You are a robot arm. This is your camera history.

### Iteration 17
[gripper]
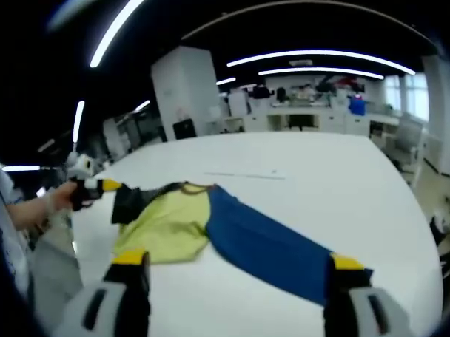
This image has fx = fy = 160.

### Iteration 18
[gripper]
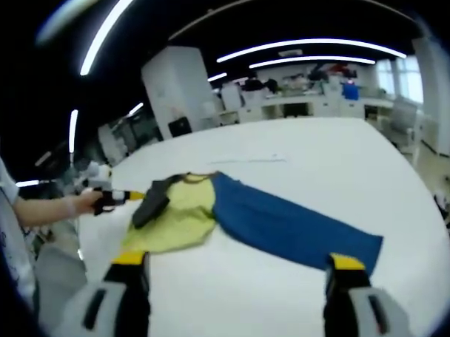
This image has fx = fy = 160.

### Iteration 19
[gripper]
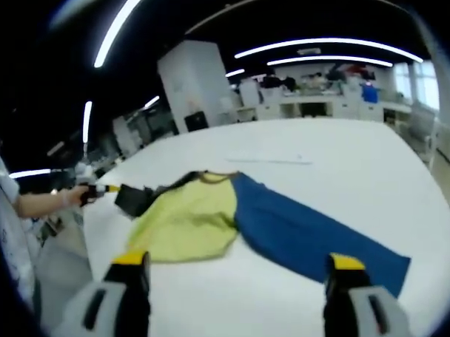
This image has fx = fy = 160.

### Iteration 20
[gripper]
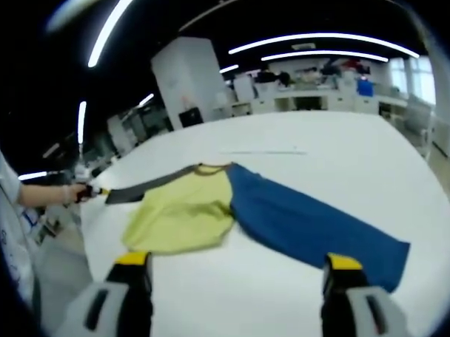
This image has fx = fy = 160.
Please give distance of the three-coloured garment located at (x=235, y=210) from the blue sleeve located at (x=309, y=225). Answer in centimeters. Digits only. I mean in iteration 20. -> 12.5
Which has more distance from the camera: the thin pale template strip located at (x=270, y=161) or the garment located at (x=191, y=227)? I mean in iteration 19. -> thin pale template strip
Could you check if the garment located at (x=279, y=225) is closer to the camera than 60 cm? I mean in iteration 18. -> yes
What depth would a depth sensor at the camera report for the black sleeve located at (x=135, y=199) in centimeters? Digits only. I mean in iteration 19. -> 42.4
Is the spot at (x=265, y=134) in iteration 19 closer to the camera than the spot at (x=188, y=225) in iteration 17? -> no
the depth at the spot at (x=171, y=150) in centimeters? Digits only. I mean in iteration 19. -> 104.2
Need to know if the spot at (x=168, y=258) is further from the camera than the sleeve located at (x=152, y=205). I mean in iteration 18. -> no
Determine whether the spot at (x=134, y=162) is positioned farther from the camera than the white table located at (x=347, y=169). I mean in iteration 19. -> yes
